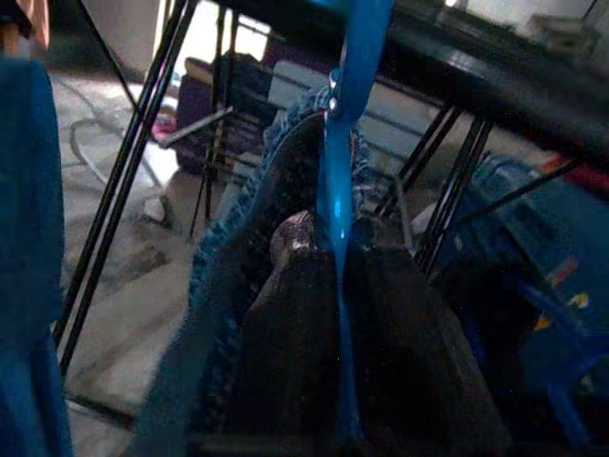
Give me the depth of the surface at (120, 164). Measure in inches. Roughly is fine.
about 27 in

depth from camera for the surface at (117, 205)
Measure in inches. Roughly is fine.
about 27 in

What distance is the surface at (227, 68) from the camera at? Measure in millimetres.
about 969 mm

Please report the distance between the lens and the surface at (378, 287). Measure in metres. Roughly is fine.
about 0.07 m

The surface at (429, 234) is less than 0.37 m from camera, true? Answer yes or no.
no

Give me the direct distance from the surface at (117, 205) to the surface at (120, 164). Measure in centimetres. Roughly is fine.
about 7 cm

